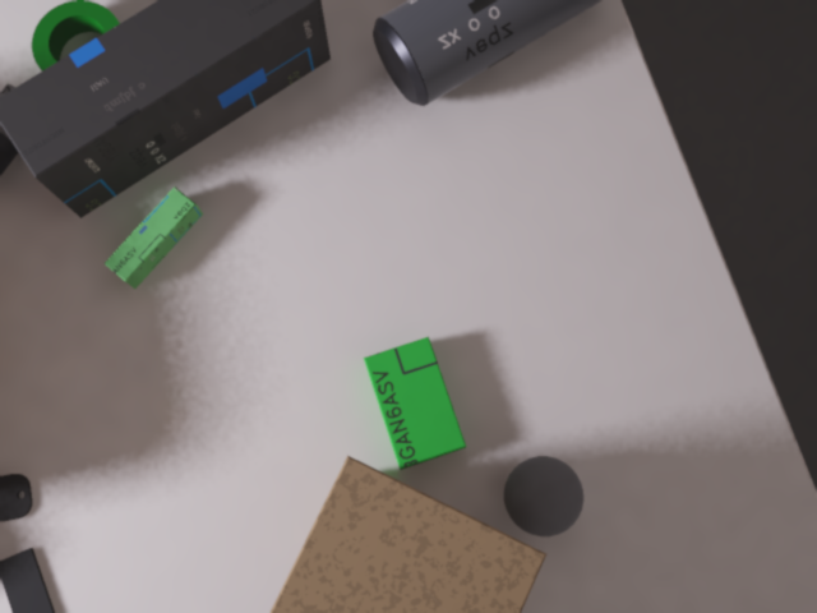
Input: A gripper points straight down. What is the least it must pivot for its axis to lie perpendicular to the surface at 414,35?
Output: Around 3 degrees.
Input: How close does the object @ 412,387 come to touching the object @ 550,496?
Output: Around 26 millimetres.
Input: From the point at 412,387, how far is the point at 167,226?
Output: Around 156 millimetres.
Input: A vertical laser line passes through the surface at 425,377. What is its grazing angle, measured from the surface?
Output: Around 90 degrees.
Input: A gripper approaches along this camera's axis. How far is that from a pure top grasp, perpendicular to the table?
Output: Around 12 degrees.
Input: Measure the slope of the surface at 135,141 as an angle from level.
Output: Around 90 degrees.
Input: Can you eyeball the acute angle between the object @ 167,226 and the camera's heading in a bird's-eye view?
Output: Around 39 degrees.
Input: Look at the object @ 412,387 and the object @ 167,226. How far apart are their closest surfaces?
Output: Around 122 millimetres.
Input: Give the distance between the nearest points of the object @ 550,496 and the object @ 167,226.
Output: Around 218 millimetres.
